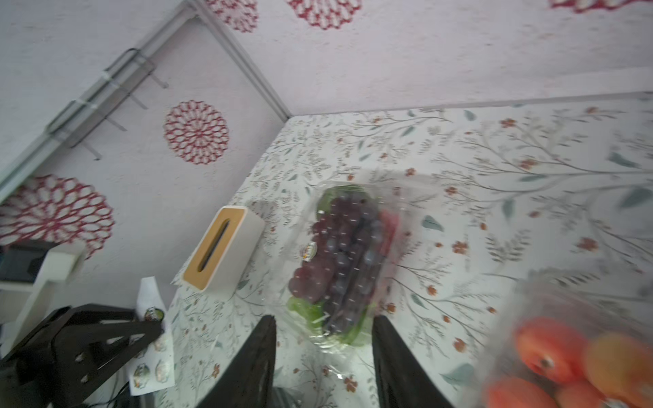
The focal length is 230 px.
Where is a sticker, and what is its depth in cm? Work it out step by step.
Pixel: (141, 374)
Opposite edges: (137, 388), (144, 364)
Size in pixels = sqrt((144 - 137)^2 + (388 - 364)^2) = 25 px
Physical size ≈ 2.6 cm
Distance from the camera = focal length * physical size / size in pixels = 230 * 2.6 / 25 = 23.9 cm
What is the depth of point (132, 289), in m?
0.646
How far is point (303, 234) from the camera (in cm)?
45.2
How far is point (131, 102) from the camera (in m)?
0.564
